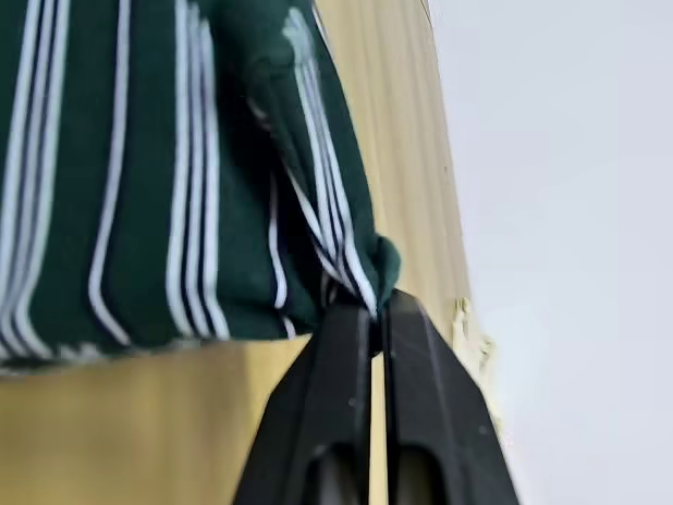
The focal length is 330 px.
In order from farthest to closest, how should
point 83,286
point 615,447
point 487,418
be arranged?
point 615,447, point 83,286, point 487,418

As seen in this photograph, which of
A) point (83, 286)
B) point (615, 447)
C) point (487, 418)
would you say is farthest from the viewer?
point (615, 447)

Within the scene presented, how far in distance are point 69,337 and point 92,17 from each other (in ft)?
0.286

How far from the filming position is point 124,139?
0.094 m

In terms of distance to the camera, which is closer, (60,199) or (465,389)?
(465,389)

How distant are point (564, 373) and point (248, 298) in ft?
2.241

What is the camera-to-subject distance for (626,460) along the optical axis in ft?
1.679

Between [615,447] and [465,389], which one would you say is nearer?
[465,389]

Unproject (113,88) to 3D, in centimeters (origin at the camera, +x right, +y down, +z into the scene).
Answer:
(-6.1, -4.5, 9.6)

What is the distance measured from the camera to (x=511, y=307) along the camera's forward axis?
62.8cm

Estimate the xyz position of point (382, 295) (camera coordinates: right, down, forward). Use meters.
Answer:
(0.012, 0.011, 0.082)

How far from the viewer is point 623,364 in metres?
0.532

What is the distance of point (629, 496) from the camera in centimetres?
50.2

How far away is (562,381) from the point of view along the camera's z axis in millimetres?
572

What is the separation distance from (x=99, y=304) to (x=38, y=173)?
0.037 metres

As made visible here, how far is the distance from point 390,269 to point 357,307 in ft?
0.050

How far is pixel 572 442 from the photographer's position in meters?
0.553

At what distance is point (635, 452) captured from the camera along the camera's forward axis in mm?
507

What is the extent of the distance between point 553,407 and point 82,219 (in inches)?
28.68

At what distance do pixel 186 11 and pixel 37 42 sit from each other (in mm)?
39

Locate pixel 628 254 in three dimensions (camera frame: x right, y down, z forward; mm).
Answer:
(500, 3, 547)

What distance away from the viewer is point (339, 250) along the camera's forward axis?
0.276 ft

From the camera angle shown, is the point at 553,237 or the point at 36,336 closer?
the point at 36,336
